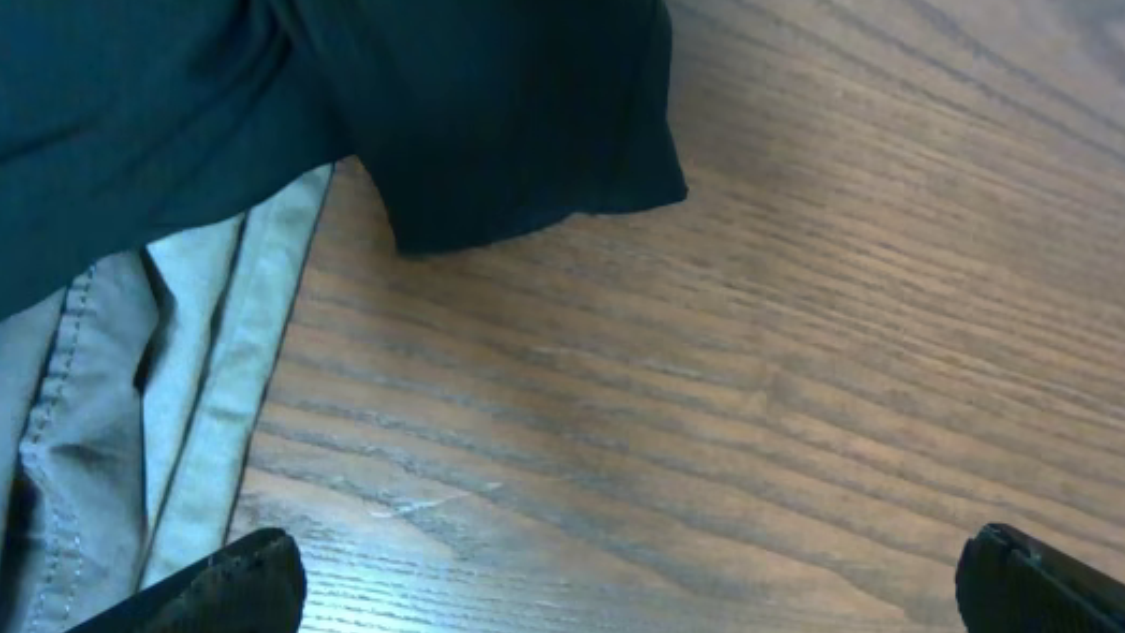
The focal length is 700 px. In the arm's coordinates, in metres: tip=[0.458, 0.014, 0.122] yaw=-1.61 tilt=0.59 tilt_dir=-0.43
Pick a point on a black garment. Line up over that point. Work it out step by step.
Black garment: at (179, 63)
Where the gripper would land: (527, 458)
Gap right in the picture ≈ -0.092 m
Gap up in the picture ≈ 0.101 m
Picture right, in the arm's axes = (cos(yaw), sin(yaw)) = (cos(-1.61), sin(-1.61)) = (-0.039, -0.999)
Picture up, in the arm's axes = (-sin(yaw), cos(yaw)) = (0.999, -0.039)
Move = gap right × picture right + gap up × picture up = -0.092 × (-0.039, -0.999) + 0.101 × (0.999, -0.039) = (0.104, 0.088) m
Target = tip + move = (0.458, 0.014) + (0.104, 0.088) = (0.562, 0.102) m
Distance to move = √(0.104² + 0.088²) = 0.136 m
Lined up before the move (within 0.02 m)? 0.136 ≥ 0.02, so no
